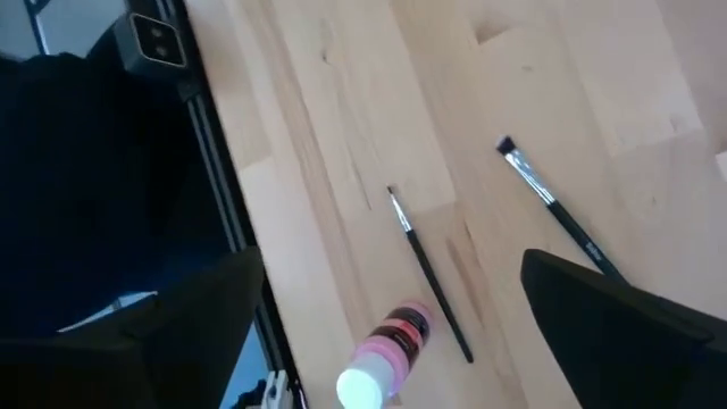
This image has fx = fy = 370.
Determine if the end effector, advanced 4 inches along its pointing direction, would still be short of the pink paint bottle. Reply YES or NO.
NO
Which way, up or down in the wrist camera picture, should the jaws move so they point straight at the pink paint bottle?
down
